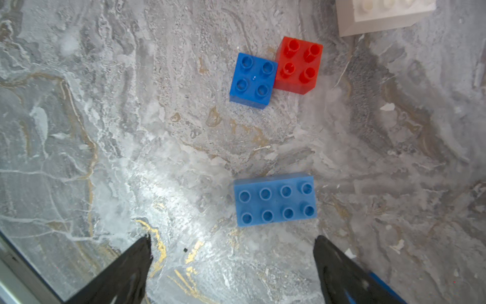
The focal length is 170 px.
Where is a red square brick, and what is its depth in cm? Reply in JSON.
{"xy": [298, 65], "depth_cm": 13.3}
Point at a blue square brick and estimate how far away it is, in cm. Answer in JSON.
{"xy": [252, 80], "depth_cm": 13.2}
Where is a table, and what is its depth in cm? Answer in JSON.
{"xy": [92, 137], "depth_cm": 15.0}
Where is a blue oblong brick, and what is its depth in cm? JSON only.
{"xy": [275, 200], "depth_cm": 13.3}
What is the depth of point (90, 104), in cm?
14.9
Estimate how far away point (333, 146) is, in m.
0.152
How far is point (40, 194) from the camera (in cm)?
15.1
